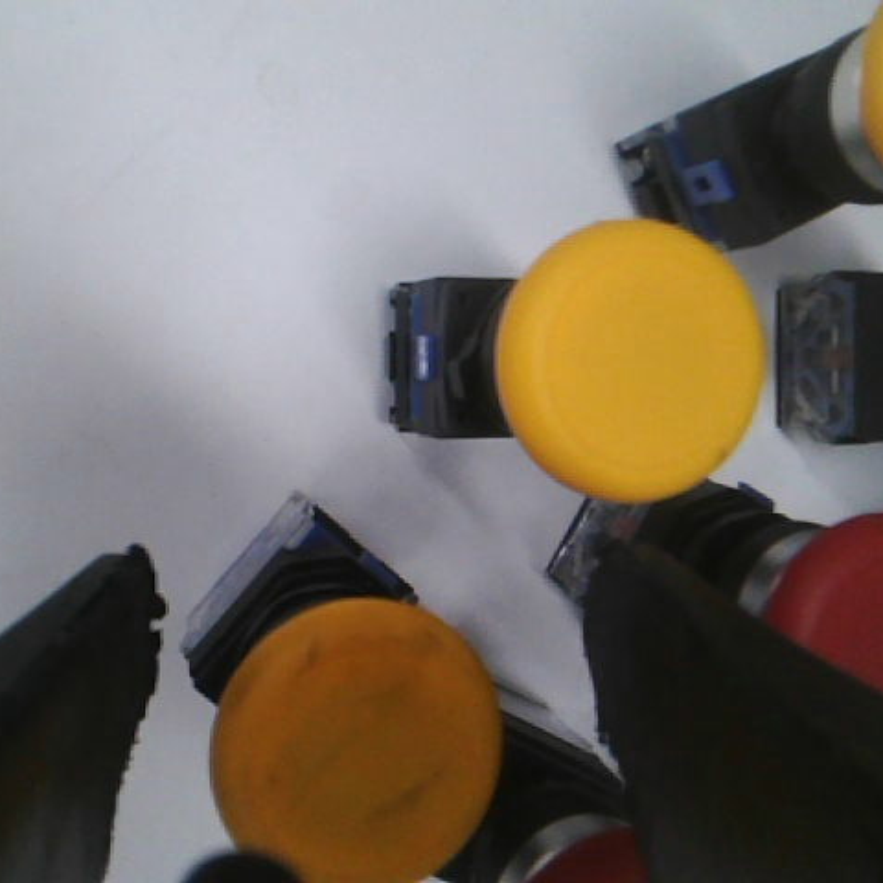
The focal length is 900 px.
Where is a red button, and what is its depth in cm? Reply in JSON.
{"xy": [867, 596], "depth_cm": 12.9}
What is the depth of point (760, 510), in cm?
16.1
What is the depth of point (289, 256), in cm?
18.5
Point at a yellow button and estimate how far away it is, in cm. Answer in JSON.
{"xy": [355, 745], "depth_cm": 11.4}
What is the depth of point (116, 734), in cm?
10.8
